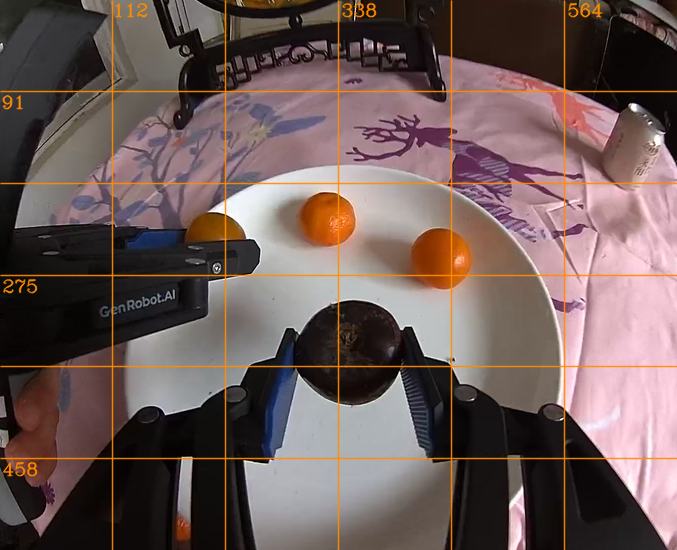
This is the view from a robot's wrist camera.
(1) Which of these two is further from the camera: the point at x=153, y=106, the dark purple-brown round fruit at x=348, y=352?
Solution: point at x=153, y=106
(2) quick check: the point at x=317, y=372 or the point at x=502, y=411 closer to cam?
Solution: point at x=502, y=411
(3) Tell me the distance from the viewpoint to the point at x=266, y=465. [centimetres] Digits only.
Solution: 14.3
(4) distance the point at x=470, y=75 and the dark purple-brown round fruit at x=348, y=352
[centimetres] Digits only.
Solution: 46.4
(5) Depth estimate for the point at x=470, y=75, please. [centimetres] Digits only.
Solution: 36.3
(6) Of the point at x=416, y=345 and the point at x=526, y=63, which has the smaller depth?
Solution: point at x=416, y=345
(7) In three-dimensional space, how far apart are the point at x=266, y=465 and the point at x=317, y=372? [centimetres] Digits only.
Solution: 8.9
